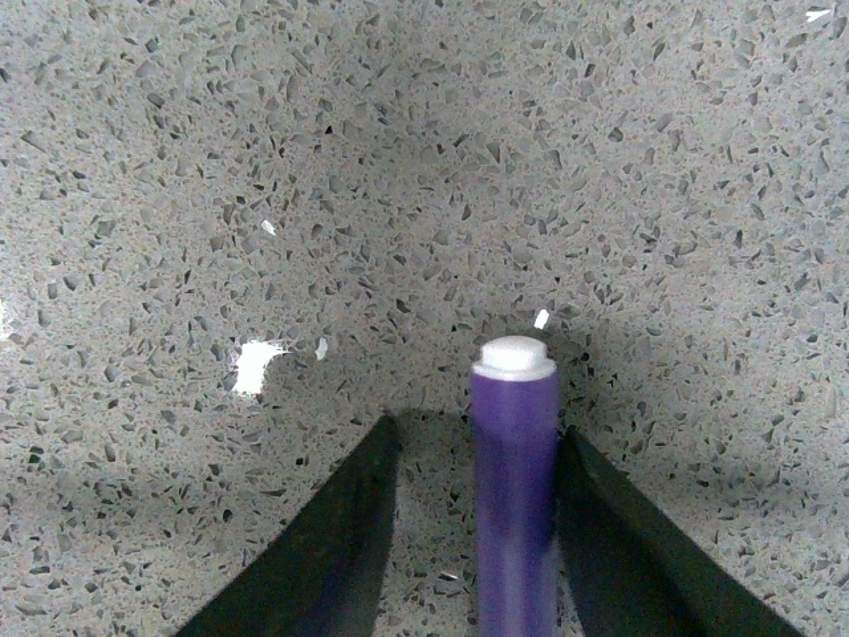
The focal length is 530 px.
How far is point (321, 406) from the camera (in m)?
0.101
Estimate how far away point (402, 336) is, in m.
0.101
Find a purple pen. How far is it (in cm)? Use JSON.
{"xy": [514, 377], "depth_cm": 8.7}
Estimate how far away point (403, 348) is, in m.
0.101
